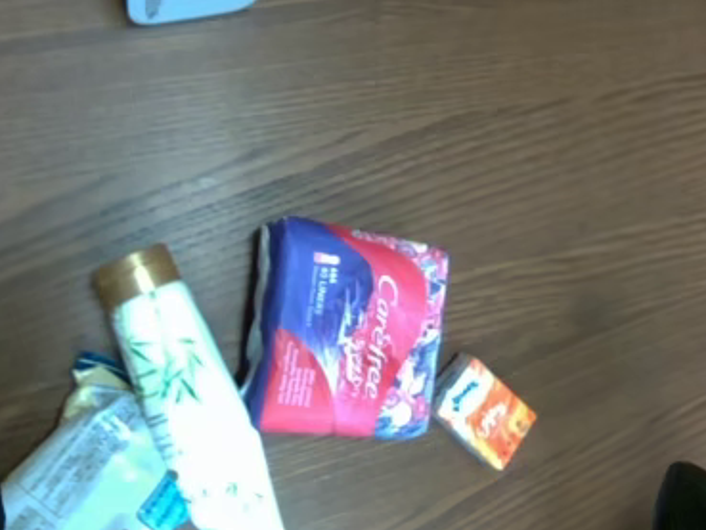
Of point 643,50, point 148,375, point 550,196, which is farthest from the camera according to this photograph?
point 643,50

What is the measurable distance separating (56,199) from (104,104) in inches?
2.71

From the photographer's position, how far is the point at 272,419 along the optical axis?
0.375m

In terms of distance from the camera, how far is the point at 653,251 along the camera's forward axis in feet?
1.834

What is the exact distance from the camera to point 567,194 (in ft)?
1.725

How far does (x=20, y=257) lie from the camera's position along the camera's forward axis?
371 millimetres

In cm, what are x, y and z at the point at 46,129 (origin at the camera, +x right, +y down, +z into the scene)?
(-19.2, -8.5, 37.9)

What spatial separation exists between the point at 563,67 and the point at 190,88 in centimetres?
30.9

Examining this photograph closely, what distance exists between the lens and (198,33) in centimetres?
41.6

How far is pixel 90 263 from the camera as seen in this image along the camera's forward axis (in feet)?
1.267

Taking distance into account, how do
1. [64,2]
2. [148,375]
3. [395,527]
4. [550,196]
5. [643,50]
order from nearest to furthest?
[148,375] < [64,2] < [395,527] < [550,196] < [643,50]

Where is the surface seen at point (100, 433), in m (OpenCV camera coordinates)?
(-0.145, 0.097, 0.346)

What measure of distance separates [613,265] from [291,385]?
0.316 m

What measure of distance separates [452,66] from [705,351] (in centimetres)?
34.8

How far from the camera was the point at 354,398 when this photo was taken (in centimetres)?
38.6

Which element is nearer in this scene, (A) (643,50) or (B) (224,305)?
(B) (224,305)

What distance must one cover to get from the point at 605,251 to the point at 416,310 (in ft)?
0.726

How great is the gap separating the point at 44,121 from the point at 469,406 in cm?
34.6

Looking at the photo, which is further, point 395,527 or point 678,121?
point 678,121

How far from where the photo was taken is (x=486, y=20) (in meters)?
0.502

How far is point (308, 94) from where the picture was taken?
0.444 metres

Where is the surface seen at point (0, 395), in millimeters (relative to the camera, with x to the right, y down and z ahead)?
(-215, 79, 364)

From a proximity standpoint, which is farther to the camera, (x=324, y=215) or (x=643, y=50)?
(x=643, y=50)
